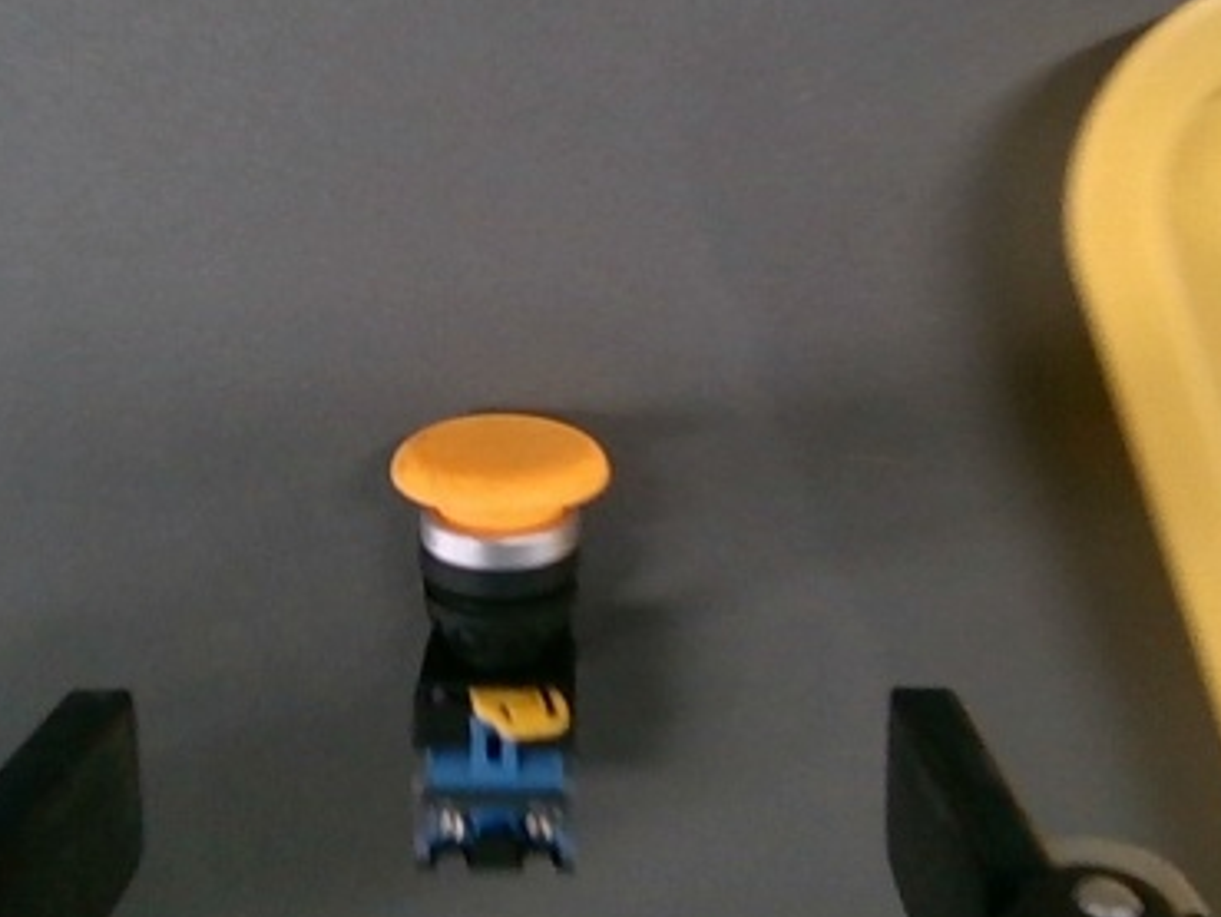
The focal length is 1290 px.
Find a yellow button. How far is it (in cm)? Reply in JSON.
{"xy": [501, 475], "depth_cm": 22.5}
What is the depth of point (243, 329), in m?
0.246
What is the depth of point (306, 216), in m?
0.241
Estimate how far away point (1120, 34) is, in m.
0.232
